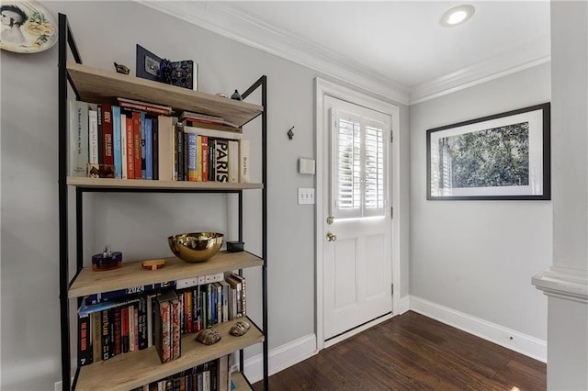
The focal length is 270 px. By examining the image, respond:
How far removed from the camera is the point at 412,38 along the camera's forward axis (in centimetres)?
191

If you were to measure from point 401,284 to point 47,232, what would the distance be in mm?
2830

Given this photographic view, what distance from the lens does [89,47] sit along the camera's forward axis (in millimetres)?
1268

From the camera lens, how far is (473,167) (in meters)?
2.32

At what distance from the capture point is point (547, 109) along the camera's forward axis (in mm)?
1929

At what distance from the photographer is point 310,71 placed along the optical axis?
2043mm

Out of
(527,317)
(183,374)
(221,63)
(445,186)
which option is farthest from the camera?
(445,186)

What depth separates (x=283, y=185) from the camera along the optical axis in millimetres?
1873

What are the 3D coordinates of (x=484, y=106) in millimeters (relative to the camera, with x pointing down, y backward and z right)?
(-773, -2287, 1644)

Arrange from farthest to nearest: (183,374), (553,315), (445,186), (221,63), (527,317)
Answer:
(445,186) → (527,317) → (221,63) → (183,374) → (553,315)

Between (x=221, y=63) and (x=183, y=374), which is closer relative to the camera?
(x=183, y=374)

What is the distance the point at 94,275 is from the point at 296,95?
161cm

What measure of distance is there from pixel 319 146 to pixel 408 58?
1068 mm

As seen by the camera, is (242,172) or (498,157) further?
(498,157)

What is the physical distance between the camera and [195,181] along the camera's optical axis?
1.20 metres

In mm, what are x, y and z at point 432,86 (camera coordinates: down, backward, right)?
(-1070, -2605, 1358)

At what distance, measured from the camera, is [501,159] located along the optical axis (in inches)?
85.3

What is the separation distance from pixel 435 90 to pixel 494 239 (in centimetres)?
147

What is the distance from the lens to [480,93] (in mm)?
2318

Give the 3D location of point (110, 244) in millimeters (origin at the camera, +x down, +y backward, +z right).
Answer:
(239, -1289, -891)

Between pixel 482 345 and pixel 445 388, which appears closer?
pixel 445 388

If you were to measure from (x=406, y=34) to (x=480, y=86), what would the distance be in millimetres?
966

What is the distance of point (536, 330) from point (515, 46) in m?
2.15
